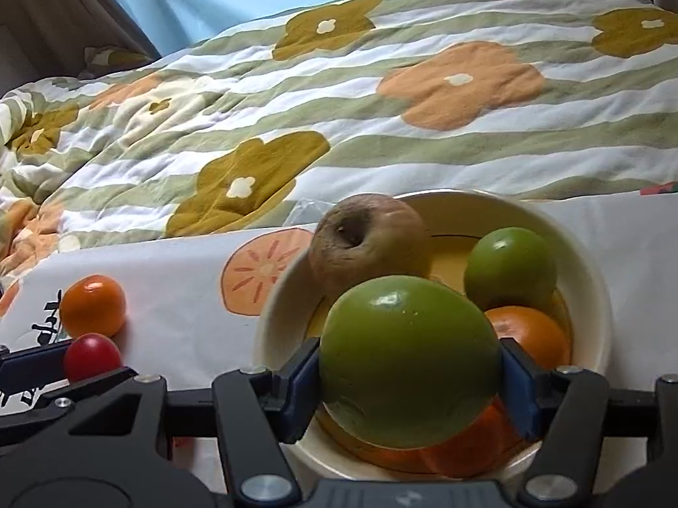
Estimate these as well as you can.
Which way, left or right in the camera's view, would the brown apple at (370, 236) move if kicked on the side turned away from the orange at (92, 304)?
left

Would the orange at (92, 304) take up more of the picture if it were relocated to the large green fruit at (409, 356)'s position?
yes

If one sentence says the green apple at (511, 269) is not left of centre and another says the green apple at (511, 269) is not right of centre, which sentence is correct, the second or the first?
the first

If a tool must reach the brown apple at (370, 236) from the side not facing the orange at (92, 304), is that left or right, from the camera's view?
right

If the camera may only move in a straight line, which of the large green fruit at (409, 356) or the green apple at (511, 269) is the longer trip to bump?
the green apple

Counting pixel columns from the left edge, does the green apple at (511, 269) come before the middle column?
no

